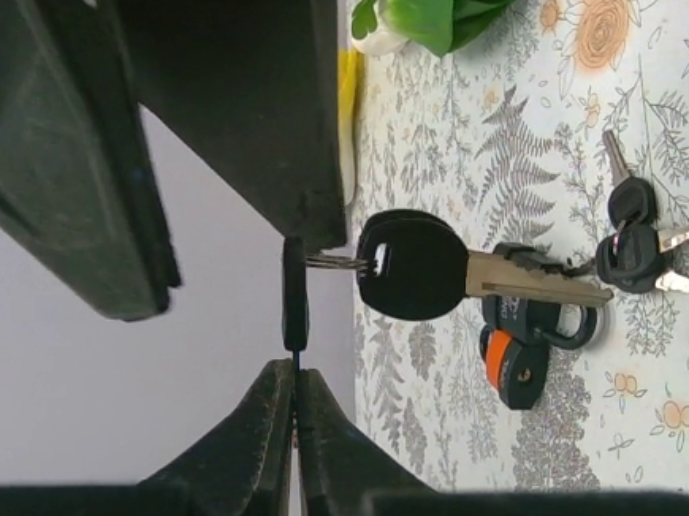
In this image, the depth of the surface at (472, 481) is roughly 49.2 cm.
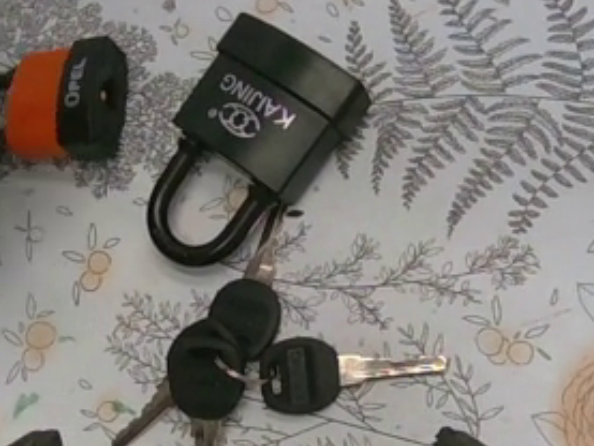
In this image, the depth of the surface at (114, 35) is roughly 35.6 cm.
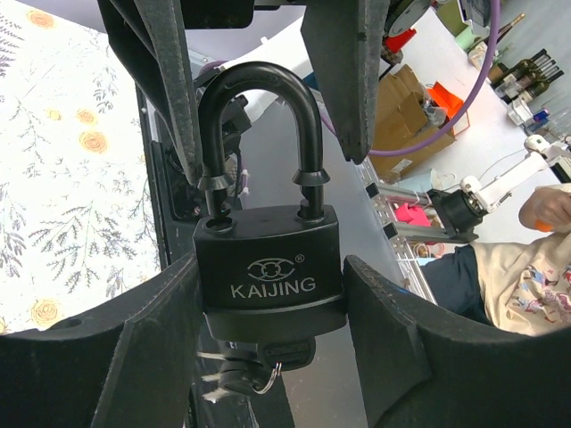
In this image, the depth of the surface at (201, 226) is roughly 13.1 cm.
